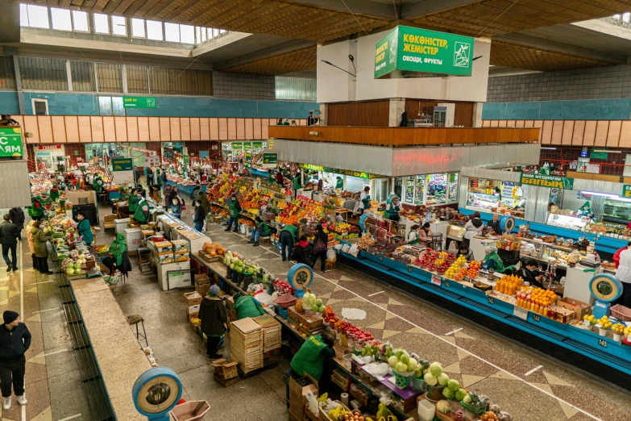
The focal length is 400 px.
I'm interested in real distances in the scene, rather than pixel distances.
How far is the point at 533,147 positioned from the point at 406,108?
631 cm

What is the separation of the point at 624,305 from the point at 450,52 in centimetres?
633

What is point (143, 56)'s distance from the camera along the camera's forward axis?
972 inches

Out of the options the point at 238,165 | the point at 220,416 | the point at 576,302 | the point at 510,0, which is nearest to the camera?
the point at 220,416

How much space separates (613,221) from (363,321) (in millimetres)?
11128

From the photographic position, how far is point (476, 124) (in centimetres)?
1698

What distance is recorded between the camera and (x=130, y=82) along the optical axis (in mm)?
25328

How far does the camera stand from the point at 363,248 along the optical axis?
12.2m

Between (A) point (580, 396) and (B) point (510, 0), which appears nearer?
(A) point (580, 396)

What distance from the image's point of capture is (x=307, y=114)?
32.4 m

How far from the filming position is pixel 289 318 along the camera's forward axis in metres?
7.52

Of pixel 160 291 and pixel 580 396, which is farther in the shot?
pixel 160 291

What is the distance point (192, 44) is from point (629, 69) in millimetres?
25308

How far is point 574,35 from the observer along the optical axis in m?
16.9

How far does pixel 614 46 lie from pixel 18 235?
25526 millimetres

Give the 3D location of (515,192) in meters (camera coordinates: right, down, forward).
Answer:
(8.43, -0.76, 16.89)

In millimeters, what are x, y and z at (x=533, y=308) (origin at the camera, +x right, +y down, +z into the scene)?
(4271, 1922, 7863)

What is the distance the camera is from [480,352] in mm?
7965

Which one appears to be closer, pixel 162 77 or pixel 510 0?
pixel 510 0

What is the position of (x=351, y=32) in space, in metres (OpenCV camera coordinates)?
(1.38, -6.76, 15.23)

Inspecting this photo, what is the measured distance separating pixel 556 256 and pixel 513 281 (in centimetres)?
292

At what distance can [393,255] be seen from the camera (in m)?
11.3

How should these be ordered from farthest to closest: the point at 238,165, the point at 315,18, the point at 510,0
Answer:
the point at 238,165 > the point at 315,18 > the point at 510,0
